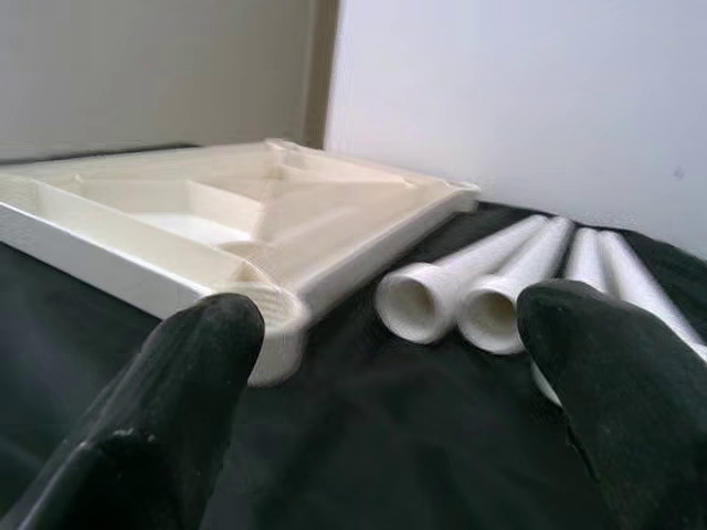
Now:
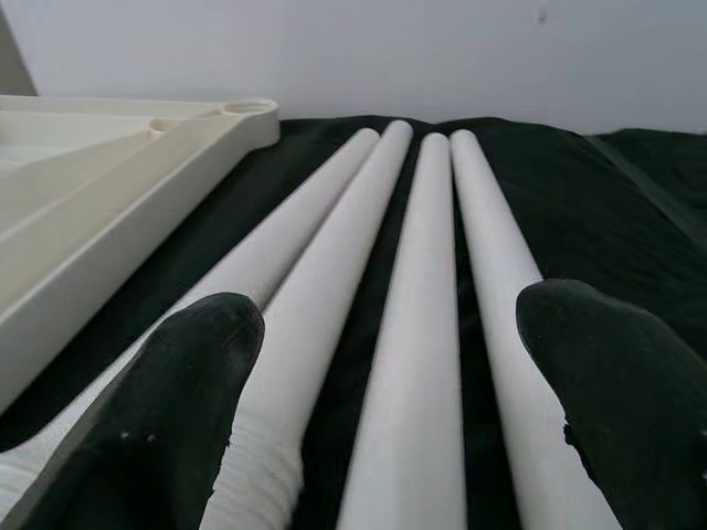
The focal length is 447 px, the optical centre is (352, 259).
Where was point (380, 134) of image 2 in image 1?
[547, 220]
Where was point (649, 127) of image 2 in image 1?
out of view
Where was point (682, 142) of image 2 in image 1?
out of view
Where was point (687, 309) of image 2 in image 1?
out of view
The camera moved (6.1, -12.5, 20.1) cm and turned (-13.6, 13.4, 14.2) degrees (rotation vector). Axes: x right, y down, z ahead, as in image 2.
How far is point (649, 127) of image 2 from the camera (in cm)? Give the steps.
In image 1: out of view, so can't triangulate
Estimated depth ≈ 39.8 cm
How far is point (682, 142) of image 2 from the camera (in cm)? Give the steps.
In image 1: out of view, so can't triangulate
Estimated depth ≈ 39.9 cm
